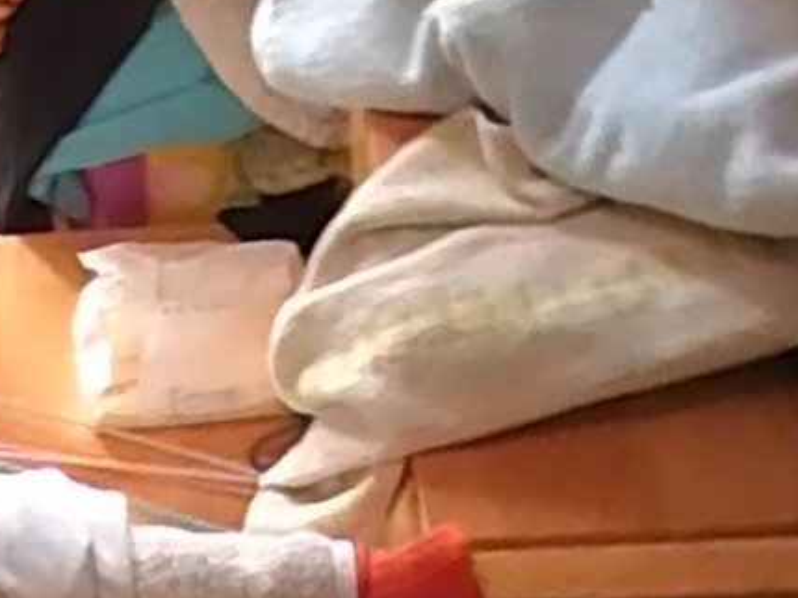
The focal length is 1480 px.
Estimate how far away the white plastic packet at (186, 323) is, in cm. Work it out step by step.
Opposite edges: (77, 296), (291, 295)
Actual size: about 12.7 cm
Apparent size = sqrt((291 - 77)^2 + (296 - 295)^2) = 214 px
Depth = focal length * actual size / apparent size = 1480 * 12.7 / 214 = 87.8 cm
